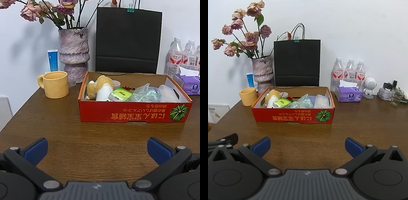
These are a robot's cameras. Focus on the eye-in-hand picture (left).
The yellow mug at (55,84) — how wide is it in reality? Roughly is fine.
4 inches
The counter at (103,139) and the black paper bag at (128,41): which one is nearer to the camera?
the counter
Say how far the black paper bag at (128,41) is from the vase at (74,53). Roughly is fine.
9 inches
